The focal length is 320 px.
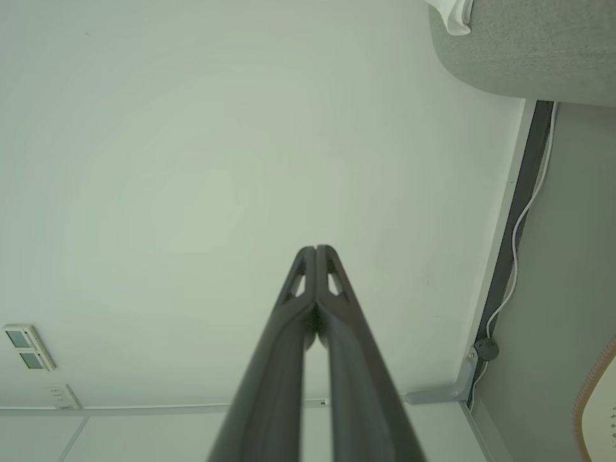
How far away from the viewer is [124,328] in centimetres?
74.2

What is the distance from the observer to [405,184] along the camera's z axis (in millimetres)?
618

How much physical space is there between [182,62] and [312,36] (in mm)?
207

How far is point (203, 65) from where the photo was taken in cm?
49.4

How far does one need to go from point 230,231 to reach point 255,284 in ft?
0.47

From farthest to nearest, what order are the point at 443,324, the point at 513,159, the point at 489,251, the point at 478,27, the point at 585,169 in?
the point at 443,324 → the point at 489,251 → the point at 513,159 → the point at 585,169 → the point at 478,27

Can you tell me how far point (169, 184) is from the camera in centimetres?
58.4

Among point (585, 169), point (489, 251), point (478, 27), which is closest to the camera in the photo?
point (478, 27)

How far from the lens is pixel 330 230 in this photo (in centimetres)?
65.6

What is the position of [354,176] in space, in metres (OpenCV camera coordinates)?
(0.089, -0.104, 0.603)

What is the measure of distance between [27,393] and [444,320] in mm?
1134

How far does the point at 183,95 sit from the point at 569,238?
2.230 feet

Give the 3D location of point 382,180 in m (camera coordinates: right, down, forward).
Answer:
(0.143, -0.097, 0.611)

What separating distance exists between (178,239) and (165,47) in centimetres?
34.2

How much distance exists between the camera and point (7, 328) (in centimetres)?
71.6

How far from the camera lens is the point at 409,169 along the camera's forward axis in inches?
23.78

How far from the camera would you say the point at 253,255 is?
67.1cm

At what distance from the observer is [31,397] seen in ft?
2.75

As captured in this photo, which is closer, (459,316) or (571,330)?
(571,330)

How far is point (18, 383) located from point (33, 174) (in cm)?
63.5

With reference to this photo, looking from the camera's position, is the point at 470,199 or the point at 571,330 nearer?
the point at 571,330

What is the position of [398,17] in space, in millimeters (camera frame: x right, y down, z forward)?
(139, -329, 481)
